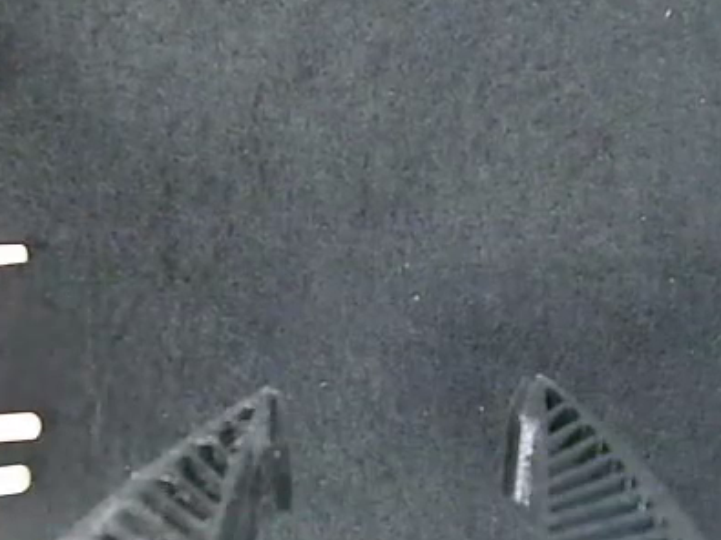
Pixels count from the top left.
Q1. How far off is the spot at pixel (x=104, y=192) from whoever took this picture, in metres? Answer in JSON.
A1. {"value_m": 0.18}

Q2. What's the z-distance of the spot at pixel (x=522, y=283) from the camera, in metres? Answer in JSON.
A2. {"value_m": 0.18}

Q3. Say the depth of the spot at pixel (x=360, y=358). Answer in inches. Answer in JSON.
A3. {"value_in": 7}

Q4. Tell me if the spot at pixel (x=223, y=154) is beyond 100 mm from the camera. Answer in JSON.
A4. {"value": true}

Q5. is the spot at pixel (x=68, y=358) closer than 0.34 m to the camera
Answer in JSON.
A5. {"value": true}

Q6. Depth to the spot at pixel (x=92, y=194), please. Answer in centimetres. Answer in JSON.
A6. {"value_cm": 18}

